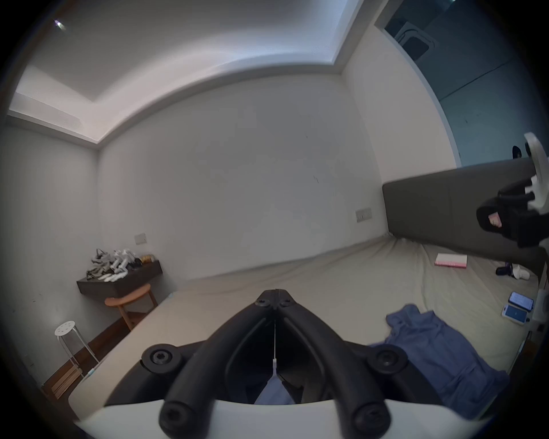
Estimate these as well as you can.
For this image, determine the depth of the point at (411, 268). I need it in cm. 66.5 cm
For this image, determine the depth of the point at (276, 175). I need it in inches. 51.3 in
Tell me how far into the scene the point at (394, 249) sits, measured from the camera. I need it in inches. 38.8 in
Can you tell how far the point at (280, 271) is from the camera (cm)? 116.3 cm
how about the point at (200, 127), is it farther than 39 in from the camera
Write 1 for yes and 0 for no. 1
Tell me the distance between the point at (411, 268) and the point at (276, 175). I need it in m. 1.176 m
